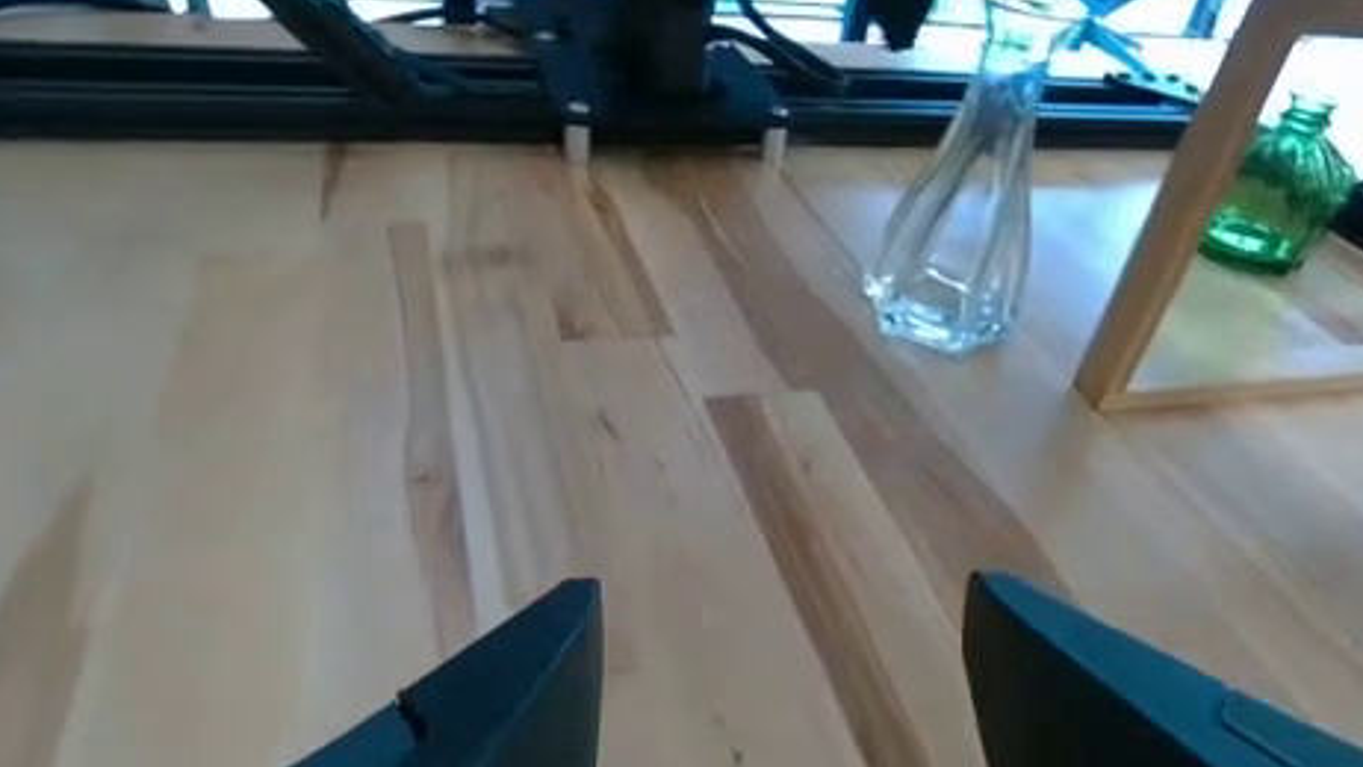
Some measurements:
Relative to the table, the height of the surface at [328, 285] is 0.000 meters.
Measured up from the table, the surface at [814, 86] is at 0.025 meters.
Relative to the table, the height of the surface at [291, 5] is 0.064 meters.
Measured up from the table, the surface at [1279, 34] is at 0.141 meters.
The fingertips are 0.122 meters off the table.
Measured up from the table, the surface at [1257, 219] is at 0.023 meters.
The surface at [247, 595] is 0.000 meters above the table.
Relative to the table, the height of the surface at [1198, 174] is 0.094 meters.
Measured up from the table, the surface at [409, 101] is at 0.020 meters.
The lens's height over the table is 0.205 meters.
